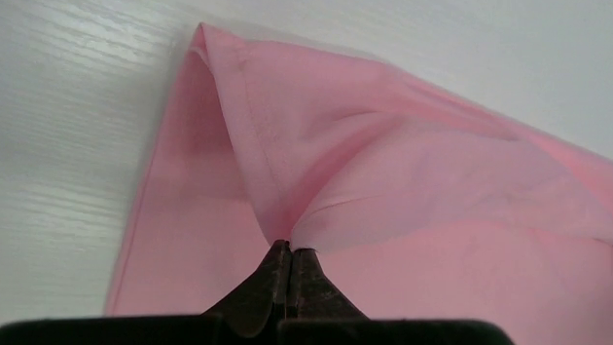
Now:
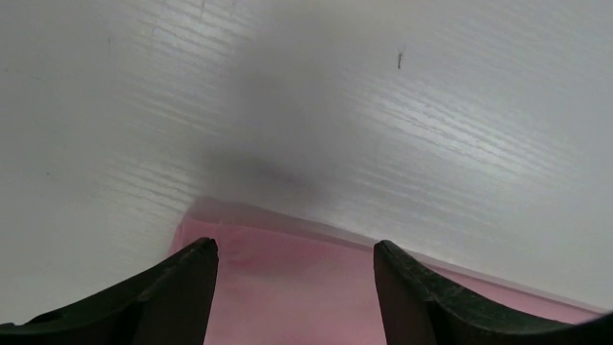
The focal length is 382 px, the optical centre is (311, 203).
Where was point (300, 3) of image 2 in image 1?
out of view
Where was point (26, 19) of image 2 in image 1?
out of view
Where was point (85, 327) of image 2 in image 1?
on the gripper
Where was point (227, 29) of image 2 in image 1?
out of view
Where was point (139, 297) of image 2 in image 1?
on the gripper
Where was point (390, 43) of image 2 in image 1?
out of view
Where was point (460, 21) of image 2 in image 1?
out of view
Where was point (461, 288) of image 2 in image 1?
on the gripper
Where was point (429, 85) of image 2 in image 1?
out of view
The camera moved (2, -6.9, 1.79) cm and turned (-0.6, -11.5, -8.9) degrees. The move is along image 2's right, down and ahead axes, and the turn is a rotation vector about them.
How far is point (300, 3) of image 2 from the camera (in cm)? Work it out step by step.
Same point in image 1: out of view, so can't triangulate
Depth: about 14.6 cm
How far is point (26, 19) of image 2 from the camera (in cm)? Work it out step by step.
Same point in image 1: out of view, so can't triangulate
Depth: about 13.8 cm
